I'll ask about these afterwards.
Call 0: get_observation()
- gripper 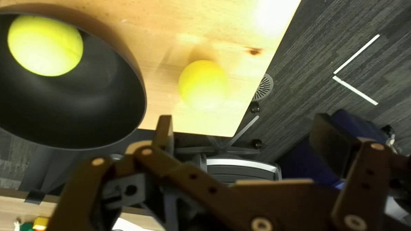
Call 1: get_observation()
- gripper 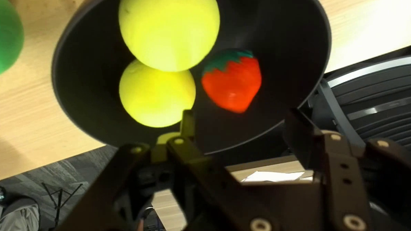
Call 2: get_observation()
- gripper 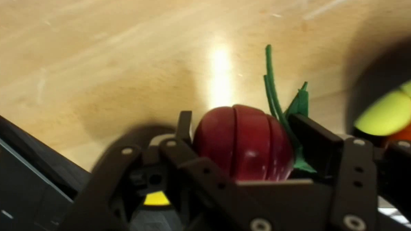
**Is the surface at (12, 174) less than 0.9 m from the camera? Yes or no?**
no

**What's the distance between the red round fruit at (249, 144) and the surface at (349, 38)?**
0.189 m

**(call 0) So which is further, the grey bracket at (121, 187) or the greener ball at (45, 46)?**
the greener ball

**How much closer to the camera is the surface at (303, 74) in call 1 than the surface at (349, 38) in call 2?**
0.057 m

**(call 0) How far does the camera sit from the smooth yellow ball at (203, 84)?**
0.291 m

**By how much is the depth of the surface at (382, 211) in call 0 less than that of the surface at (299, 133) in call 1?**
0.068 m

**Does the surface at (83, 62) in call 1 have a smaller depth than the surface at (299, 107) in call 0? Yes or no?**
yes

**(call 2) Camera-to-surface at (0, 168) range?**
1.308 m

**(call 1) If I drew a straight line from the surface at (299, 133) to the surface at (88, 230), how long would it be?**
0.112 m

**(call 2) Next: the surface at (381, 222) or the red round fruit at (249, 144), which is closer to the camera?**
the surface at (381, 222)

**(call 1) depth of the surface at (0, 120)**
0.249 m

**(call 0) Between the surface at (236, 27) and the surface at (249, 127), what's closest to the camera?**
the surface at (236, 27)

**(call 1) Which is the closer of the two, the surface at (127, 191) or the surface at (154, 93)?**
the surface at (127, 191)

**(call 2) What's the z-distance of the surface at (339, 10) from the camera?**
0.225 m

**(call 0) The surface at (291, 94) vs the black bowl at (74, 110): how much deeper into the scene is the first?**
1.011 m

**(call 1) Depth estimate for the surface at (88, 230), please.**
0.071 m

